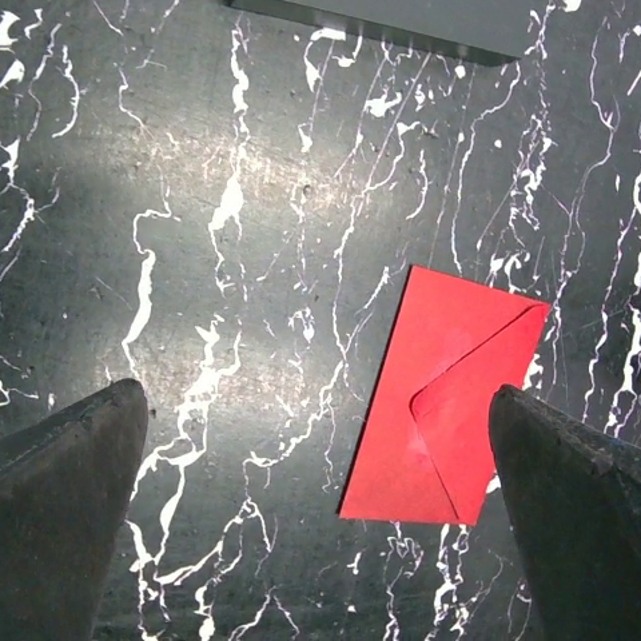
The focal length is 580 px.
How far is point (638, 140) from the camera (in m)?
0.388
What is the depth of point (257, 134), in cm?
29.7
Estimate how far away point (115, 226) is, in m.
0.283
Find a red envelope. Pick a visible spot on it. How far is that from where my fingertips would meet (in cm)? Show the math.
Where the fingertips would meet: at (315, 395), depth ≈ 14.9 cm
Red envelope: at (466, 326), depth ≈ 36.8 cm
Forward = object depth − fingertip depth = 36.8 − 14.9 = 21.9 cm
Right of the fingertips ≈ 9.3 cm
Down from the fingertips ≈ -1.7 cm
Straight-line distance = √(forward² + right² + down²) = √(21.9² + 9.3² + (-1.7)²) = 23.9 cm
